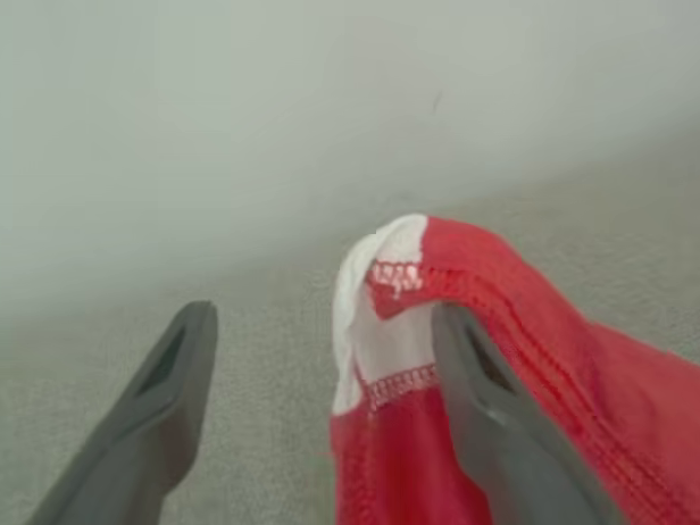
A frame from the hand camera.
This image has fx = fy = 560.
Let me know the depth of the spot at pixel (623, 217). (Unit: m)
Roughly 0.32 m
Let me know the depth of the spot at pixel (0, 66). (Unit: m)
Roughly 0.34 m
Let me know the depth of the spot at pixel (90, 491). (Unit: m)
Roughly 0.06 m
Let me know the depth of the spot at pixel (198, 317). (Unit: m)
Roughly 0.10 m
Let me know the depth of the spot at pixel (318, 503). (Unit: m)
Roughly 0.18 m
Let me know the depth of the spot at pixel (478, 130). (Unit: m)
Roughly 0.51 m
